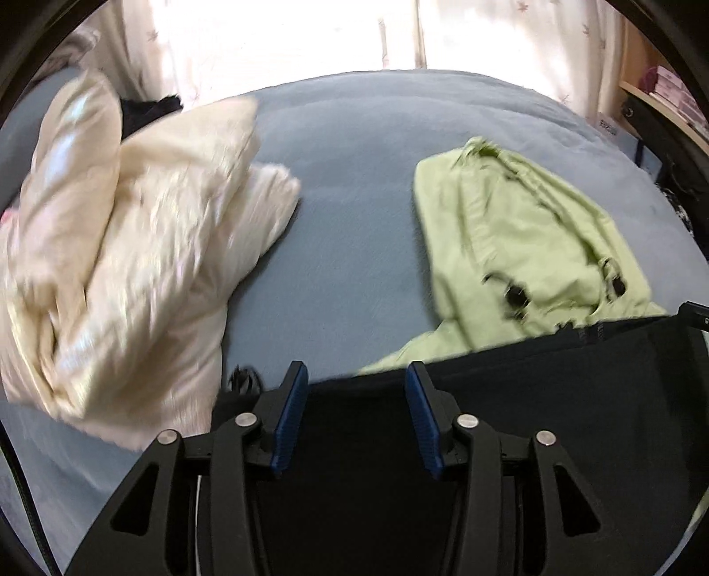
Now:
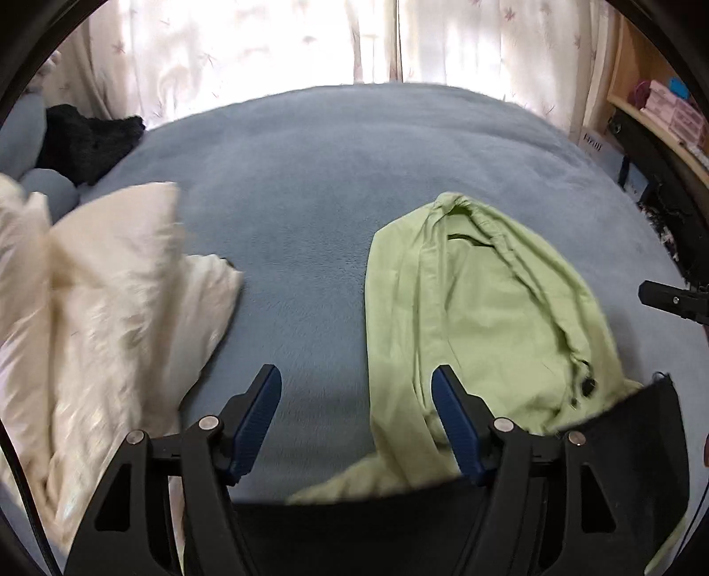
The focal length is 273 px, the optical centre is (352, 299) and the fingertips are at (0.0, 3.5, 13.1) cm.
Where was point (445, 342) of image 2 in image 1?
[488, 237]
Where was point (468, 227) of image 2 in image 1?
[496, 164]
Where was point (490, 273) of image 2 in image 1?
[518, 197]
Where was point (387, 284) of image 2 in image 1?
[432, 196]
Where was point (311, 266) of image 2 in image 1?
[363, 185]
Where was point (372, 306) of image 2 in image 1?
[422, 210]
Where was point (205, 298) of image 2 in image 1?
[272, 191]
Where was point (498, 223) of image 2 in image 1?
[522, 164]
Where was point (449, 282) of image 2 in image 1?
[486, 198]
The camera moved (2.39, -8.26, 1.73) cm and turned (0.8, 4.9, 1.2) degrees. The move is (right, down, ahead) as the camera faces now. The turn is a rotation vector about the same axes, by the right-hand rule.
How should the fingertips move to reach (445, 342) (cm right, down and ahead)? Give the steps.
Same point in image 1: (488, 237)
Lens distortion: too large to triangulate
Depth ≈ 17.2 cm
Right of the camera ≈ 6.1 cm
Down from the camera ≈ 2.8 cm
Offset = (right, down, depth) - fingertips = (6.1, 2.8, 17.2) - (0.0, 3.5, 13.1) = (6.1, -0.7, 4.1) cm
Between the fingers? no
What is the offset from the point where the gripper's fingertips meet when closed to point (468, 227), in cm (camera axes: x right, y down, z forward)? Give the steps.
Same point in image 1: (496, 164)
Lens distortion: too large to triangulate
Depth ≈ 24.3 cm
Right of the camera ≈ 11.3 cm
Down from the camera ≈ -7.1 cm
Offset = (right, down, depth) - fingertips = (11.3, -7.1, 24.3) - (0.0, 3.5, 13.1) = (11.3, -10.6, 11.2) cm
Between the fingers? no
